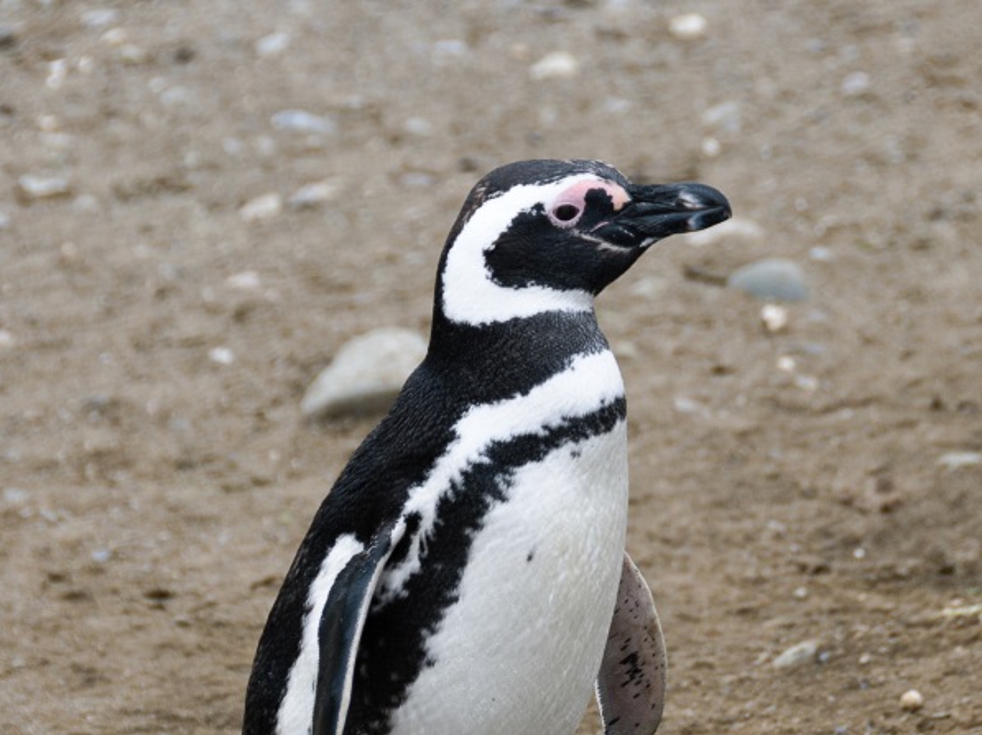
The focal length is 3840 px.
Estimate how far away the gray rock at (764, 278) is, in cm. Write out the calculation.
Endpoints: (729, 276), (810, 287)
True size ≈ 27.3 cm
Size in pixels = √((810 − 729)² + (287 − 276)²) = 82 px
Depth = focal length × true size / size in pixels = 3840 × 27.3 / 82 = 1278.4 cm
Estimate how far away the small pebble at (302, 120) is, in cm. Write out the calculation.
Endpoints: (270, 118), (334, 127)
True size ≈ 25.3 cm
Size in pixels = √((334 − 270)² + (127 − 118)²) = 65 px
Depth = focal length × true size / size in pixels = 3840 × 25.3 / 65 = 1494.6 cm
